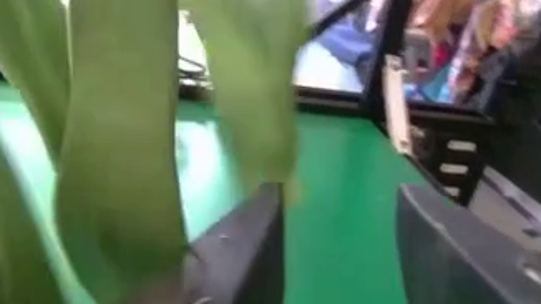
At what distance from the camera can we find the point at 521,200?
2.71 m

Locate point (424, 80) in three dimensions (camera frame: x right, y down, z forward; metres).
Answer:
(0.871, -0.407, 2.997)

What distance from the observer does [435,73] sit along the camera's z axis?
301.6 centimetres

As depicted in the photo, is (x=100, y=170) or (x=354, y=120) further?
(x=354, y=120)

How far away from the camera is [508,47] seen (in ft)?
2.76

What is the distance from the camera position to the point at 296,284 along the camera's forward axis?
43.2cm

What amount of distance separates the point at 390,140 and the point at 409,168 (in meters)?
0.08

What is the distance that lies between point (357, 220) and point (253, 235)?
1.559 ft

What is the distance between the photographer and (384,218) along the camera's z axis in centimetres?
55.9

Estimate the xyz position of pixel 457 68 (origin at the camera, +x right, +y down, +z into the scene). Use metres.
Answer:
(1.056, -0.470, 2.973)

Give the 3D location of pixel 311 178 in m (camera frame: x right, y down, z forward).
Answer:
(0.046, 0.029, 0.608)

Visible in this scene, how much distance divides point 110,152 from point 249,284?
59 millimetres

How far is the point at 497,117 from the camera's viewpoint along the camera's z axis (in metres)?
0.89

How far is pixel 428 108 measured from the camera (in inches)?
34.61

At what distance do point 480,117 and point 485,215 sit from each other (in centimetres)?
182.6

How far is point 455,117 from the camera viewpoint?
863mm

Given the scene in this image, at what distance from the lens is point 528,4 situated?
257.6 cm

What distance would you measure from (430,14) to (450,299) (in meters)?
2.84

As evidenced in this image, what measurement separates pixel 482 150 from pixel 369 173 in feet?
1.10
